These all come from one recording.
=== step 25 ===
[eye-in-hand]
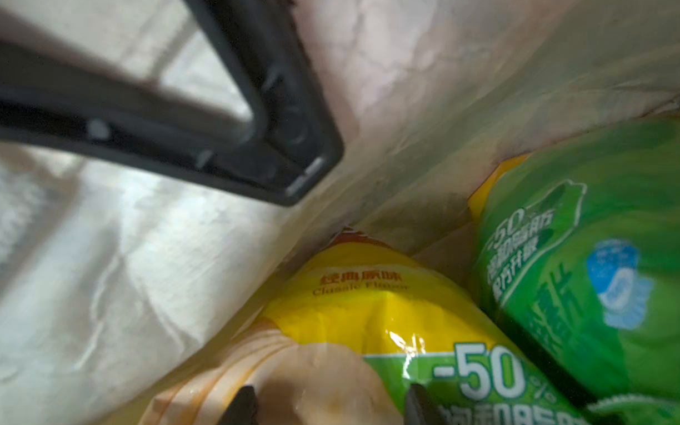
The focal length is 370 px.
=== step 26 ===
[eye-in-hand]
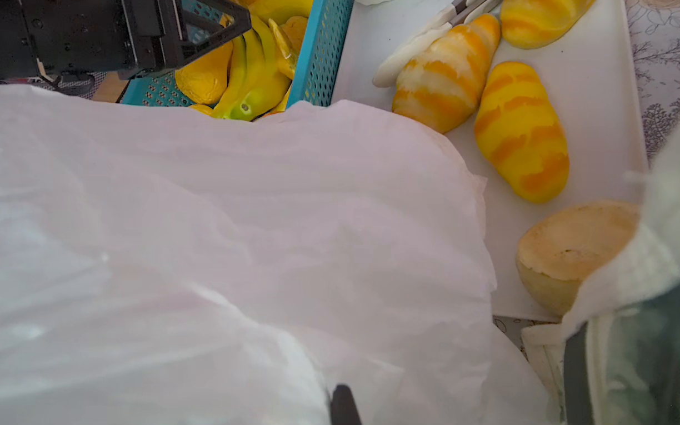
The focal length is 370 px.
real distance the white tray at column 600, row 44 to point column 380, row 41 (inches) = 8.5
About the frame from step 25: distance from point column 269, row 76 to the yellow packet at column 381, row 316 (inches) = 2.6
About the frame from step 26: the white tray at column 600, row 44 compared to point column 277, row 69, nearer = white tray at column 600, row 44
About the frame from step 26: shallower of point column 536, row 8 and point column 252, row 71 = point column 536, row 8
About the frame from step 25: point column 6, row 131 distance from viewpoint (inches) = 1.9
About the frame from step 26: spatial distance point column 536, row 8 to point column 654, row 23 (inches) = 3.7
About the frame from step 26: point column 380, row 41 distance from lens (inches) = 17.1
